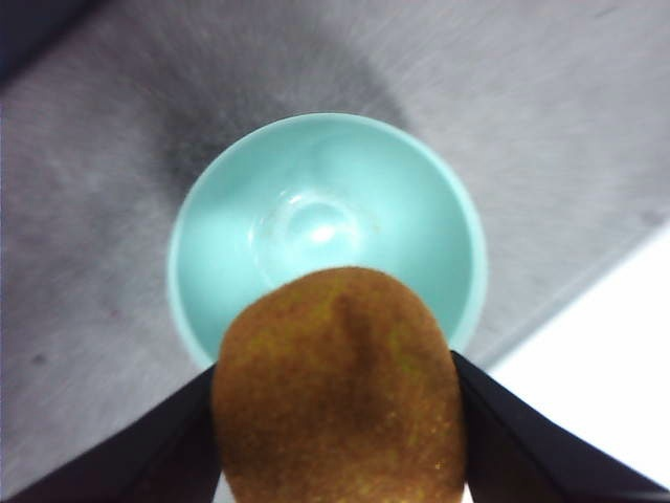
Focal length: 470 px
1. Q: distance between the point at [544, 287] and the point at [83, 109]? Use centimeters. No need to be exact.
Roughly 24 cm.
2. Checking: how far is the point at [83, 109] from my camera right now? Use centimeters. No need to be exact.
Roughly 21 cm.
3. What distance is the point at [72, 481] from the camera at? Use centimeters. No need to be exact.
Roughly 7 cm.
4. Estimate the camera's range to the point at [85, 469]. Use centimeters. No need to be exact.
Roughly 7 cm.
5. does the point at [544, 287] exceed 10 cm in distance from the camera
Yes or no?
Yes.
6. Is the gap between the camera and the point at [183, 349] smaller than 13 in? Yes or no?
Yes.
